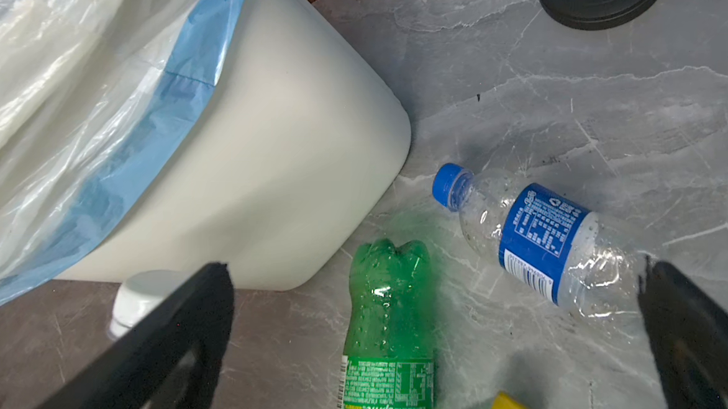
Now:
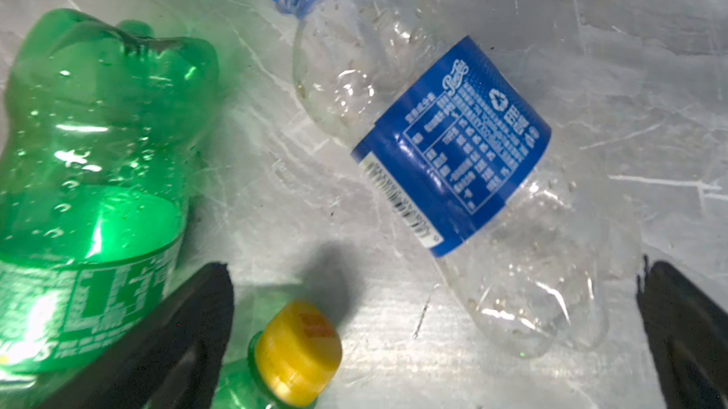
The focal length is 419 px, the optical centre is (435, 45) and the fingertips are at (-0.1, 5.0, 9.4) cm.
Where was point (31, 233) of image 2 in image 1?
[374, 344]
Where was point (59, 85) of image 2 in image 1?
[366, 274]
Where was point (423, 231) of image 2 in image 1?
[544, 282]
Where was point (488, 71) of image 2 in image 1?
[546, 192]
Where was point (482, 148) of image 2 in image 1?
[552, 223]
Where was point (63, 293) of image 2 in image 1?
[391, 376]
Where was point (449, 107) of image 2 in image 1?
[530, 210]
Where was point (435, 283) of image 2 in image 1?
[590, 360]
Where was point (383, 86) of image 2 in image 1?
[499, 214]
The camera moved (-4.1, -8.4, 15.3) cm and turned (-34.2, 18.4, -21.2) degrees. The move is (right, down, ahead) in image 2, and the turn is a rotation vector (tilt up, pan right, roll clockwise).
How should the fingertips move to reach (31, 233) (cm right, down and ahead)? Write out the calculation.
Match in image 1: (374, 344)
Lens distortion: small, but non-square pixels can throw off triangulation
Estimated depth ~ 12.5 cm
Right of the camera ~ -12.1 cm
Down from the camera ~ 5.3 cm
Offset = (right, down, depth) - fingertips = (-12.1, 5.3, 12.5) - (-0.1, 5.0, 9.4) = (-12.0, 0.3, 3.1) cm
If I closed now, would that point be between the fingertips? no
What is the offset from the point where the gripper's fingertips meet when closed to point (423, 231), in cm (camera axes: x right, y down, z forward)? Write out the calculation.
Match in image 1: (544, 282)
Lens distortion: small
Without the rotation = (544, 282) rotated by (34.2, -18.4, 21.2) degrees = (364, 9)
Shift in y = 9 - 231 = -222 px
Pixels from centre = 9 - 45 = -36 px
Depth = (focal length * move down - pixels from centre * move ahead) / shift = (419 * (-8.4) - (-36) * 15.3) / (-222) = (-3519.6 - (-550.8)) / (-222) = -2968.8 / (-222) = 13.4 cm
Right of the camera ~ -0.4 cm
Down from the camera ~ 5.6 cm
Offset = (right, down, depth) - fingertips = (-0.4, 5.6, 13.4) - (-0.1, 5.0, 9.4) = (-0.3, 0.6, 4.0) cm
If I closed now, would that point be between the fingertips? no
